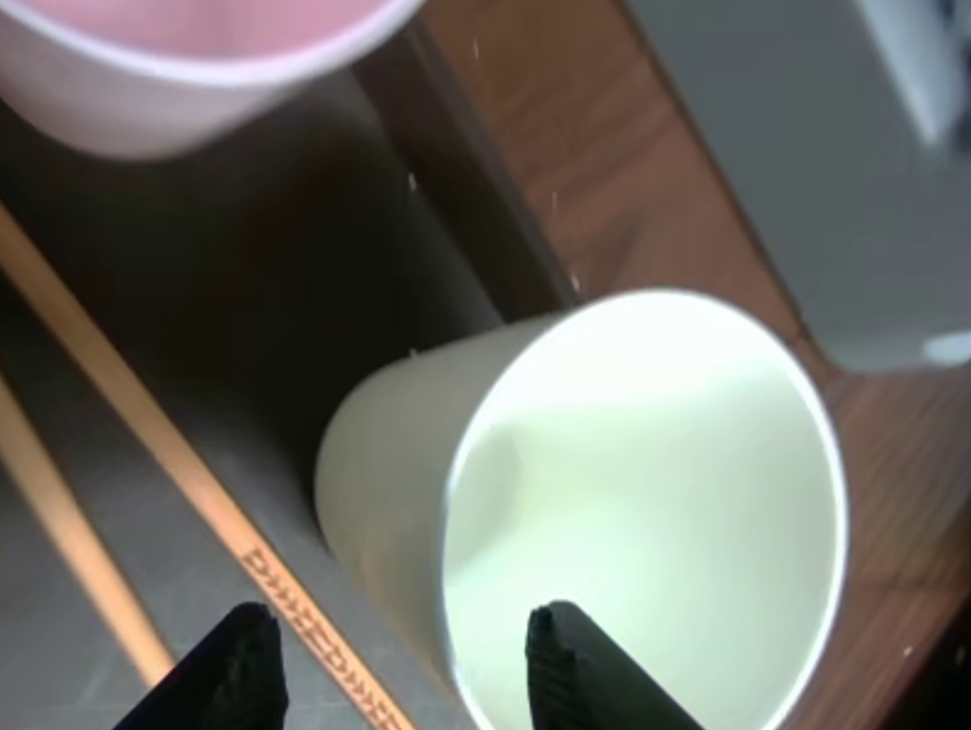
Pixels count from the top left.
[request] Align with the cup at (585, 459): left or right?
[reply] My answer: right.
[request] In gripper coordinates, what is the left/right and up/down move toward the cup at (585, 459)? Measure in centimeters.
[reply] Go 4.3 cm right and 2.8 cm down.
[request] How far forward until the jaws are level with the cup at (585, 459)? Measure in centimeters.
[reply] Looks like 8.3 cm.
